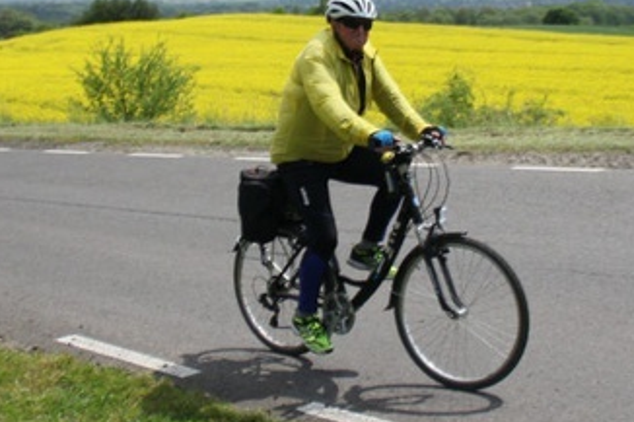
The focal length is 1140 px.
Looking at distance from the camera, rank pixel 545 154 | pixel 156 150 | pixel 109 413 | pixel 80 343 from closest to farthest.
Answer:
pixel 109 413, pixel 80 343, pixel 545 154, pixel 156 150

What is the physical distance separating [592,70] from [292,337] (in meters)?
28.2

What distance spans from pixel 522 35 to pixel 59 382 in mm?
44238

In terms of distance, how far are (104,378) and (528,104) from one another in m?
15.5

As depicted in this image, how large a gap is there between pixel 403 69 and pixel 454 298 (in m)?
29.7

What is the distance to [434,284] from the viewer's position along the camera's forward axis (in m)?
5.61

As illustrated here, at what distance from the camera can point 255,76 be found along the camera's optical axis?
34.2 m

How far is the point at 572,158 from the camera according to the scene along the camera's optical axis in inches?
461

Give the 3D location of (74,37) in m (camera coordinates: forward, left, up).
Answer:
(54.29, 11.56, 8.28)

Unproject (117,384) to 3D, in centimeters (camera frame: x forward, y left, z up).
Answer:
(572, 98, -85)

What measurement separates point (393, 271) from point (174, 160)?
8755 millimetres

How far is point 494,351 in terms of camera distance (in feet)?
18.1

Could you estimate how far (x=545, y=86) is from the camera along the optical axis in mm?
29465

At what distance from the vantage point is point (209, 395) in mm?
5676

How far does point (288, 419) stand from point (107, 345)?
169 cm

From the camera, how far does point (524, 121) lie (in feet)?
62.0

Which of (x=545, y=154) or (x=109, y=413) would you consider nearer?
(x=109, y=413)

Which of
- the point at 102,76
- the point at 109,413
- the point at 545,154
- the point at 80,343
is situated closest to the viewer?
the point at 109,413

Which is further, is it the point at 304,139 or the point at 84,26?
the point at 84,26

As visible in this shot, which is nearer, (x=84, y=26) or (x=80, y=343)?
(x=80, y=343)

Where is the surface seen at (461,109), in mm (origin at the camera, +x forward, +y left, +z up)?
(19880, -2548, 1780)

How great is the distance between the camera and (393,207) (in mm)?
5705

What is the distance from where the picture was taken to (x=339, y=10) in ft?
17.3
